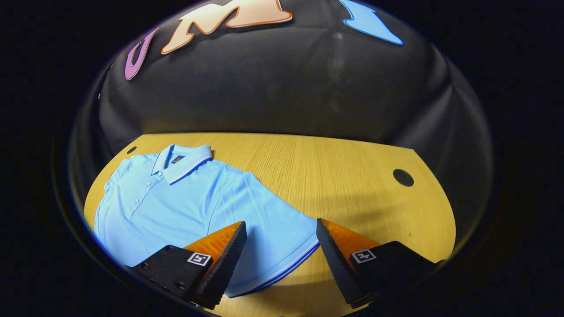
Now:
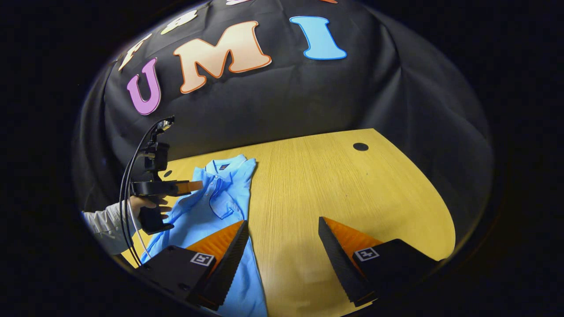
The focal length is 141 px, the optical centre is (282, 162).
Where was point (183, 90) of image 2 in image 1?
[164, 50]
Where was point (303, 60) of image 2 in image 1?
[341, 26]
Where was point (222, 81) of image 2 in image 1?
[211, 38]
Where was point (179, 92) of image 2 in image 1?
[160, 53]
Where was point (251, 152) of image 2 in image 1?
[225, 146]
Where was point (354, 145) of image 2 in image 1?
[394, 174]
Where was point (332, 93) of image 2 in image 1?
[376, 81]
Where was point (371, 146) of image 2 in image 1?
[415, 181]
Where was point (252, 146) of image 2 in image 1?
[231, 138]
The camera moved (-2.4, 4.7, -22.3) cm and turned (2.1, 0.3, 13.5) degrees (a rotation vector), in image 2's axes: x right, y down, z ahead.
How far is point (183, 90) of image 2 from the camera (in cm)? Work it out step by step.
Match in image 1: (164, 50)
Lens distortion: too large to triangulate
Depth: about 37.8 cm
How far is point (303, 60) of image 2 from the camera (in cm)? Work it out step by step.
Match in image 1: (341, 26)
Lens distortion: too large to triangulate
Depth: about 36.5 cm
